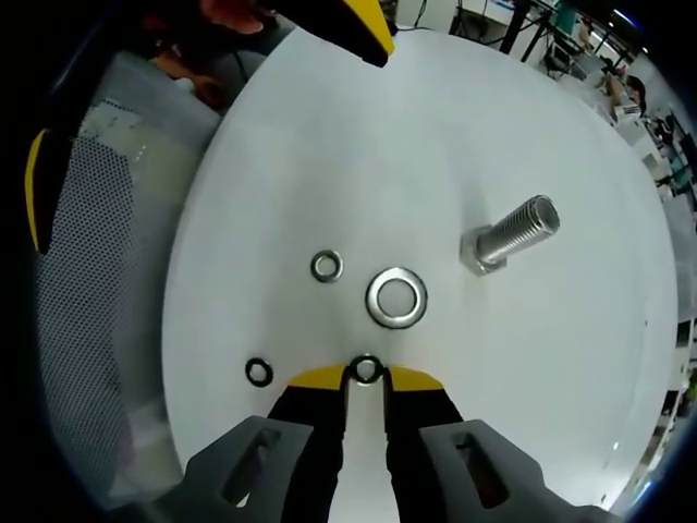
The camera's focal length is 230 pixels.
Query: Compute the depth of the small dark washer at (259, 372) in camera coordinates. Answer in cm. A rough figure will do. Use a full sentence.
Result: The estimated depth of the small dark washer at (259, 372) from the camera is 12 cm.
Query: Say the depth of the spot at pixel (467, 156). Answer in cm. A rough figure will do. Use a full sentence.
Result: Measured from the camera, the spot at pixel (467, 156) is 15 cm away.
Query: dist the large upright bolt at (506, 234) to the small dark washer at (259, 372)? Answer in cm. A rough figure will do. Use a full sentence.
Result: The distance separating the large upright bolt at (506, 234) and the small dark washer at (259, 372) is roughly 16 cm.
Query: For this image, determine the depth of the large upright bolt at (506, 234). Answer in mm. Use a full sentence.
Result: The large upright bolt at (506, 234) appears at a camera distance of 96 mm.
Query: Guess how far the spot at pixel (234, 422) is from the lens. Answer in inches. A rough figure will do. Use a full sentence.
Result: In camera coordinates, the spot at pixel (234, 422) has a depth of 4 in.
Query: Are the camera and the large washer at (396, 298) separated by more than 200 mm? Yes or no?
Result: No.
